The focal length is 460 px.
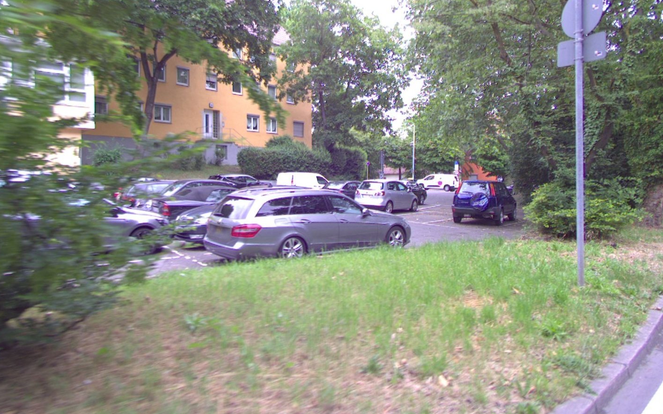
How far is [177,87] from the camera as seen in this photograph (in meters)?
32.2

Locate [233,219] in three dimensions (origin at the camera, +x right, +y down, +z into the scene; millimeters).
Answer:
(-1823, 222, 8502)

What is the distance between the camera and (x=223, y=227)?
8.76 meters

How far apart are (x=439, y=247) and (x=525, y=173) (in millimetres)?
22934

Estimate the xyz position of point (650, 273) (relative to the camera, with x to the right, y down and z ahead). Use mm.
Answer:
(4644, 934, 7145)

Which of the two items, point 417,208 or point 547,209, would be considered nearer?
point 547,209

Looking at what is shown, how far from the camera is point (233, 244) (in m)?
8.42

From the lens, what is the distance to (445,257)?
751 cm

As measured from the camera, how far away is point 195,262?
8.96m

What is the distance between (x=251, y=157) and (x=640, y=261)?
25.1m

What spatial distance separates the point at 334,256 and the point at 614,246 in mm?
5876

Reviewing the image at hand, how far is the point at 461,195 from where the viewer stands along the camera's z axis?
58.2ft

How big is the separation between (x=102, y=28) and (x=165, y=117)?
32.6 m

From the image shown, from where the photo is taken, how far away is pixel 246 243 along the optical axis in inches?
325

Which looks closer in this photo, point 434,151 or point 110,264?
point 110,264

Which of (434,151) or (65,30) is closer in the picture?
(65,30)

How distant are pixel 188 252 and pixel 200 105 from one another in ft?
84.8

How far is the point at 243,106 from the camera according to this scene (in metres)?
36.7

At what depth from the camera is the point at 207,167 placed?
31.5m

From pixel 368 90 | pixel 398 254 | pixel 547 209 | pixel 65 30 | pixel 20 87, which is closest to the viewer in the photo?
pixel 65 30

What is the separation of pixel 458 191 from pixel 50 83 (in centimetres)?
1700

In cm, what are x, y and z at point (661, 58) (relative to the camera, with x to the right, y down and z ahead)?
(948, -415, 1381)

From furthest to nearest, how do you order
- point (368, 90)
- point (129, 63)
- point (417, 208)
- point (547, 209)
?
point (368, 90) → point (417, 208) → point (547, 209) → point (129, 63)
